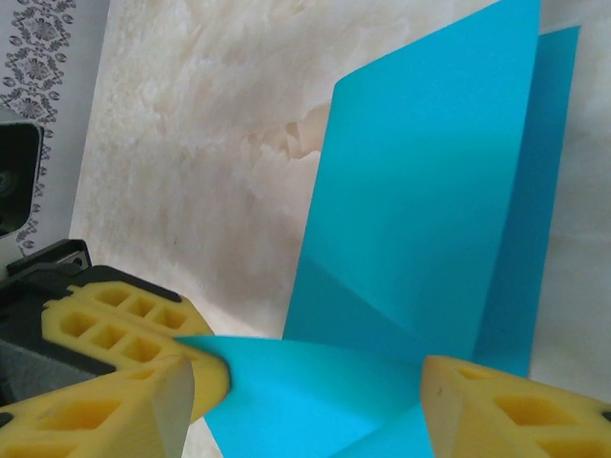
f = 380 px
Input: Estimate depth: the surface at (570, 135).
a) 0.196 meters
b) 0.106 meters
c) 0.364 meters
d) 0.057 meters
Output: b
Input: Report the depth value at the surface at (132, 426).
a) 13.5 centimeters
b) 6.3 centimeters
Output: b
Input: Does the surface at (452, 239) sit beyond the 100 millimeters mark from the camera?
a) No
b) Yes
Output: b
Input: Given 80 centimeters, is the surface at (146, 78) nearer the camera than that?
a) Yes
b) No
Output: a
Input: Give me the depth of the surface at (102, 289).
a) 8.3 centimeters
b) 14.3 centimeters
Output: b
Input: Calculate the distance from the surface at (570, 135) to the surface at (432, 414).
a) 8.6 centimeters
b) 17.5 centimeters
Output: a
